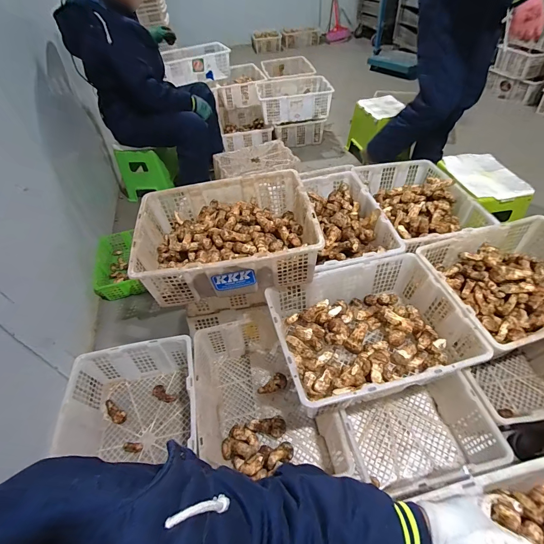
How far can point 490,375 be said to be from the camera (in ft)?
3.359

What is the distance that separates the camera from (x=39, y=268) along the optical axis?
1.058 meters

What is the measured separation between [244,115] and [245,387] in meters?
2.197

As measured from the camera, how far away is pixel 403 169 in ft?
4.497

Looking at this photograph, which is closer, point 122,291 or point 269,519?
point 269,519

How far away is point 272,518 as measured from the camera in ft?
1.127

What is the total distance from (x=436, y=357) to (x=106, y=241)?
1.457 m

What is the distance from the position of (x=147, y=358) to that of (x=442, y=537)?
2.986 ft

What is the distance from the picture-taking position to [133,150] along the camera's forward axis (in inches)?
66.48

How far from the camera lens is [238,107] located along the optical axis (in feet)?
8.051

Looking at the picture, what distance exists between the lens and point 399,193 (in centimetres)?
120.0

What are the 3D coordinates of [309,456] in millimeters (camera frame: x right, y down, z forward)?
(109, 533, 896)

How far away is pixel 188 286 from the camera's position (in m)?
0.817

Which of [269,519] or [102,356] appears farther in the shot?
[102,356]

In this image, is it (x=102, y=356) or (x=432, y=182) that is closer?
(x=102, y=356)

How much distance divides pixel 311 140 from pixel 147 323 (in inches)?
66.07

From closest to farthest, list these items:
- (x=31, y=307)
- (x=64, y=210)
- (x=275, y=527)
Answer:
(x=275, y=527)
(x=31, y=307)
(x=64, y=210)

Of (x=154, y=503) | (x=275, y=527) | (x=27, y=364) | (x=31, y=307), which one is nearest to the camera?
(x=154, y=503)

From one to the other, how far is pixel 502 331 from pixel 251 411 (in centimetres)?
75.1

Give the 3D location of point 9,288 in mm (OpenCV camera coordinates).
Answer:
(-721, 45, 853)

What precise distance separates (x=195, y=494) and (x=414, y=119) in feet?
6.007

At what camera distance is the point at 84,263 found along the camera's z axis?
1.333m

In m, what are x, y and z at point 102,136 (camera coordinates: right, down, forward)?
(-1.009, -0.809, 1.846)
